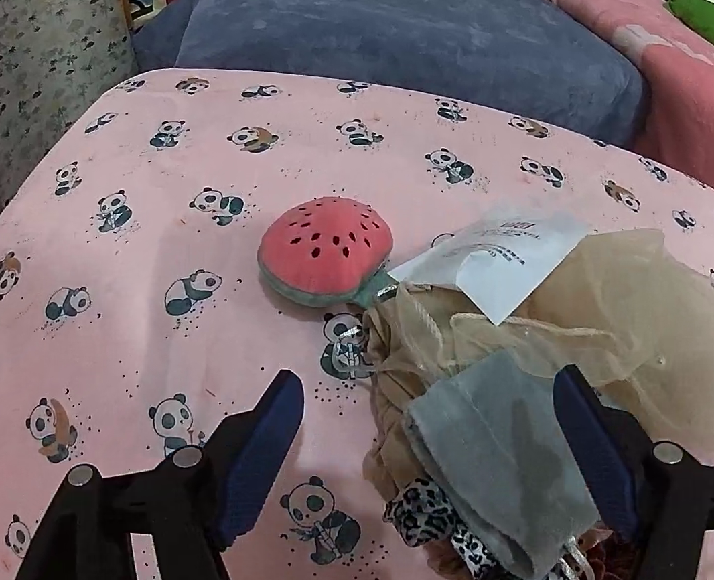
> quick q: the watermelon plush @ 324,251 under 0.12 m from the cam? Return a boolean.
False
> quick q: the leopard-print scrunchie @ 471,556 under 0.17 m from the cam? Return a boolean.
True
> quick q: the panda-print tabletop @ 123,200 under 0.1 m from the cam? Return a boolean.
False
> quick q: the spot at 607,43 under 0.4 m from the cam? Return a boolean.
False
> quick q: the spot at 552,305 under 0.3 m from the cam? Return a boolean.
True
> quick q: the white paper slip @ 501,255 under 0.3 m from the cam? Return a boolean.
True
